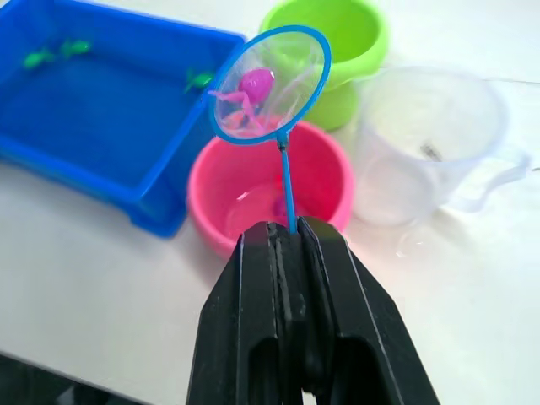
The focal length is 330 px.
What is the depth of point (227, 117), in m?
0.183
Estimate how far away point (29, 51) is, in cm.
38.4
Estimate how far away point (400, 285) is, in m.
0.261
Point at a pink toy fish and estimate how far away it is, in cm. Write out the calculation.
Location: (256, 83)
Endpoints: (241, 104), (268, 68)
Span in pixels = sqrt((268 - 241)^2 + (104 - 68)^2) = 45 px
Real span: about 2.5 cm
Distance = focal length * real span / span in pixels = 330 * 2.5 / 45 = 18.3 cm
